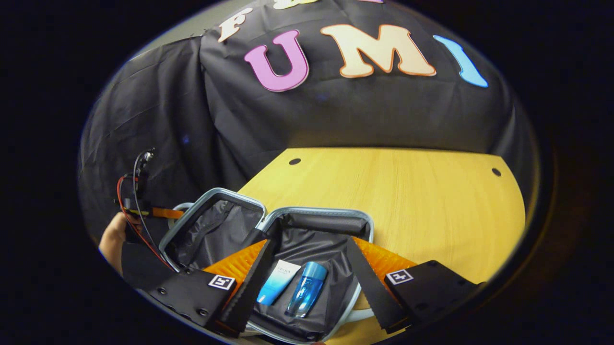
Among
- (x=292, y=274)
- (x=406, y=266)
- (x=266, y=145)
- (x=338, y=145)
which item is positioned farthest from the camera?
(x=266, y=145)

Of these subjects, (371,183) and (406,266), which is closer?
(406,266)

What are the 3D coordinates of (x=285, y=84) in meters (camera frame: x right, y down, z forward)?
(-0.092, -0.436, 0.528)

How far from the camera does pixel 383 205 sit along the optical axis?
1.224ft

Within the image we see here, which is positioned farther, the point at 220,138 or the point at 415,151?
the point at 220,138

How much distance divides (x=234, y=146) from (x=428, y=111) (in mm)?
1050

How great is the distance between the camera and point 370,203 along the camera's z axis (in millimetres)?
393

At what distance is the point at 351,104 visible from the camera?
1.668 feet

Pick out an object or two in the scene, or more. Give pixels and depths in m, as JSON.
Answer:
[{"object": "blue bottle", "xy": [307, 290], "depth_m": 0.200}, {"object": "white-and-blue tube", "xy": [278, 282], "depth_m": 0.228}, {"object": "wooden table", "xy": [407, 201], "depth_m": 0.361}, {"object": "suitcase", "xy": [268, 225], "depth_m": 0.304}]

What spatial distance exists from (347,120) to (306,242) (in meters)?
0.516

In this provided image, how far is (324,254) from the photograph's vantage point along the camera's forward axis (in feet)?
0.905

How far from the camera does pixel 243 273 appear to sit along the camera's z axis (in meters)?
0.079

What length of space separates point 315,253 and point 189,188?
825 millimetres

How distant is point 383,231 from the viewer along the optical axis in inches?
12.27

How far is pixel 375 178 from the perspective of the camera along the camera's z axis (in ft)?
1.543

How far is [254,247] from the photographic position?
0.121 meters

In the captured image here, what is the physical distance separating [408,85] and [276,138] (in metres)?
0.671

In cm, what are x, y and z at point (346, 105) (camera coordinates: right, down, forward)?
(14.8, -30.8, 52.0)
